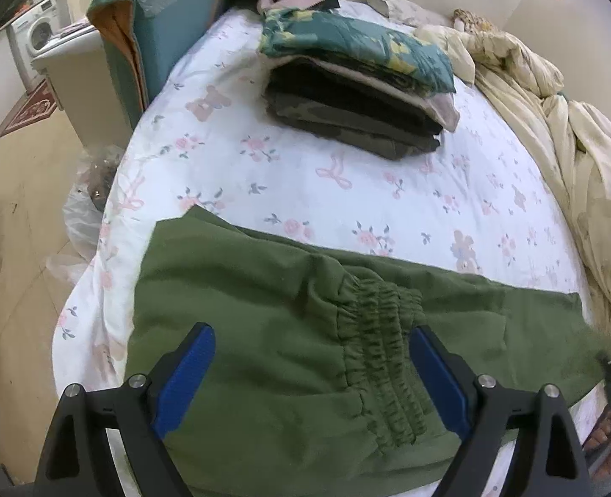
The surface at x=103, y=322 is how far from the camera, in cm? 18.6
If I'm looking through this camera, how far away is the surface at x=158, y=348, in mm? 148
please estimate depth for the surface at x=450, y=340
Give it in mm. 239
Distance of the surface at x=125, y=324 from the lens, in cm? 18.8
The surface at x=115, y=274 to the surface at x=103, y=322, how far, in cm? 4.9
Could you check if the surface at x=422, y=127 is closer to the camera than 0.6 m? yep
